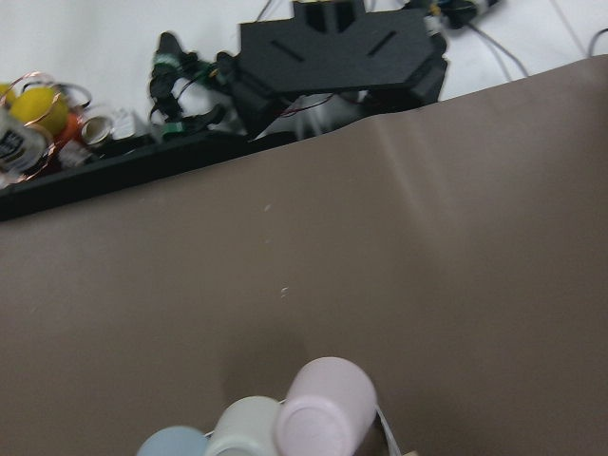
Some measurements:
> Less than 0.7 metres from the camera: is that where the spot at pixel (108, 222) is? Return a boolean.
true
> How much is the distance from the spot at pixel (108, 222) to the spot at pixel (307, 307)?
around 0.275 metres
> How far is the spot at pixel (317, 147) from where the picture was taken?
around 0.552 metres
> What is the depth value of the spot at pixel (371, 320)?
around 0.483 metres
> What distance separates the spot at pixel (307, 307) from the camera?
around 0.496 metres
